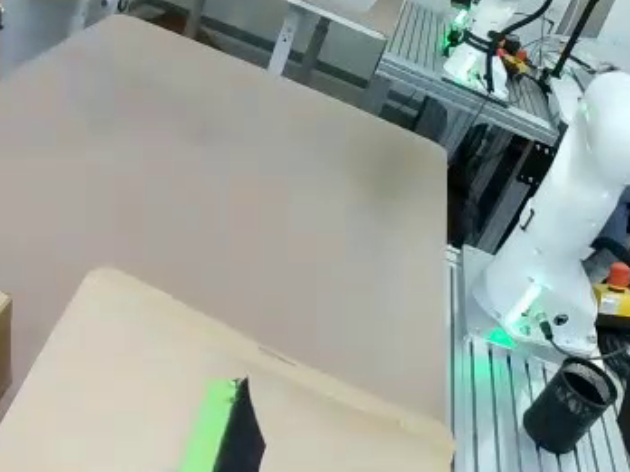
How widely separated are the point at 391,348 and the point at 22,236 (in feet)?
1.176

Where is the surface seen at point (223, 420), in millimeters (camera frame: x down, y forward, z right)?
(34, 118, -17)

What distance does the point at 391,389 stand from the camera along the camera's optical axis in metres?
0.524

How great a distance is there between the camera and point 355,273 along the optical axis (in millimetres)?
645

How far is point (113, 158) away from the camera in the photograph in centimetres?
72.9

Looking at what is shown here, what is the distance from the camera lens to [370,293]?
62.5 cm

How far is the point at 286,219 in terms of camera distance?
69.7cm

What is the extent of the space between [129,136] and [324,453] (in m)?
0.508

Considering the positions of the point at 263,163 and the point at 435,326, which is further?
the point at 263,163

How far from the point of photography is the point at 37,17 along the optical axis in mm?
1445

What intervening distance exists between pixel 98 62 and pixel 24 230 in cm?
43.3

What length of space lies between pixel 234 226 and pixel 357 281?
0.456 feet

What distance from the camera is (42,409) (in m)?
0.370

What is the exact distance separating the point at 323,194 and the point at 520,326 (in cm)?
27.0

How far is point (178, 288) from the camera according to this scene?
1.880 feet

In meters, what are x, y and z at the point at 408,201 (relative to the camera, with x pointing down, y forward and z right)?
(-0.041, 0.786, 0.112)

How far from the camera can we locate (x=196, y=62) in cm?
101.8

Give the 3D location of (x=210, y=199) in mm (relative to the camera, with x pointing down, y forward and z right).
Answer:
(-38, 703, -113)

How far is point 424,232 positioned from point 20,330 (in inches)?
17.50

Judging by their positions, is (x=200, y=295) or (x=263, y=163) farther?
(x=263, y=163)
